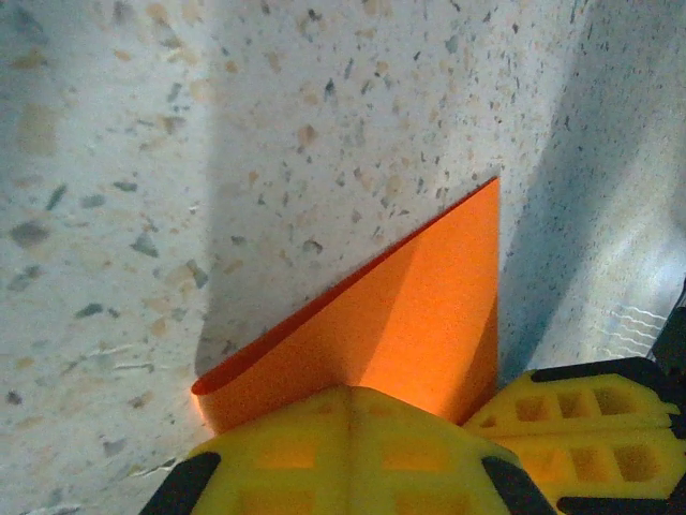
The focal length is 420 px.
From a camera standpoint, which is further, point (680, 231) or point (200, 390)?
point (680, 231)

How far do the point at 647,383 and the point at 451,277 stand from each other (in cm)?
7.7

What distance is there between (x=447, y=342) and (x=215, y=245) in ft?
0.258

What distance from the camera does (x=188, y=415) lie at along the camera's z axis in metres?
0.067

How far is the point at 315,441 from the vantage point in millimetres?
67

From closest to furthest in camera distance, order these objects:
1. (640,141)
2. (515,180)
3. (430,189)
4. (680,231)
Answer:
(430,189) → (515,180) → (640,141) → (680,231)

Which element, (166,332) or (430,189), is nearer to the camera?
(166,332)

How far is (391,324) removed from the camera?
0.318 ft

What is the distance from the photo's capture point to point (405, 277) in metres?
0.096

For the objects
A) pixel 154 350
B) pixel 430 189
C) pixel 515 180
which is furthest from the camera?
pixel 515 180

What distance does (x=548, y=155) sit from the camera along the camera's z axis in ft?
0.445

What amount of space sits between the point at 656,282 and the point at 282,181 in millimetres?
397

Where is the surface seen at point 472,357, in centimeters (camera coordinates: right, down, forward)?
(4.1, 3.2, 13.3)

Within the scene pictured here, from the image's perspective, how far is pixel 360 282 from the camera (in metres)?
0.086

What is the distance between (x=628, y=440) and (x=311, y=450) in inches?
3.96

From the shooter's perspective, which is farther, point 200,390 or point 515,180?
point 515,180

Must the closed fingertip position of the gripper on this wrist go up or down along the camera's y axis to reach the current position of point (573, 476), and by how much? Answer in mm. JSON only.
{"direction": "down", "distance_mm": 26}

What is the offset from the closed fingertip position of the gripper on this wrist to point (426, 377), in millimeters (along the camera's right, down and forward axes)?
(22, -1, 22)

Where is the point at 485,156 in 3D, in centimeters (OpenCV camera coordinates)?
(3.7, -2.6, 10.9)

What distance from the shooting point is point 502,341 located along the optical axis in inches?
5.88

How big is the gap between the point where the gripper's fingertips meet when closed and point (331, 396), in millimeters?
12

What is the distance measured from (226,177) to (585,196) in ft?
0.529

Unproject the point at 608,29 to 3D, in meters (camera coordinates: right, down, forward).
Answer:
(0.092, -0.078, 0.143)

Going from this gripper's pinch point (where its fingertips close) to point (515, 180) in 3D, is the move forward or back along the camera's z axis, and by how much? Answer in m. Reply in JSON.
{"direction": "forward", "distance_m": 0.031}

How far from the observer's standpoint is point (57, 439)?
5.4cm

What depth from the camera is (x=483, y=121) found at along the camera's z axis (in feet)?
0.341

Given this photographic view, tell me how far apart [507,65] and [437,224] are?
4.5 cm
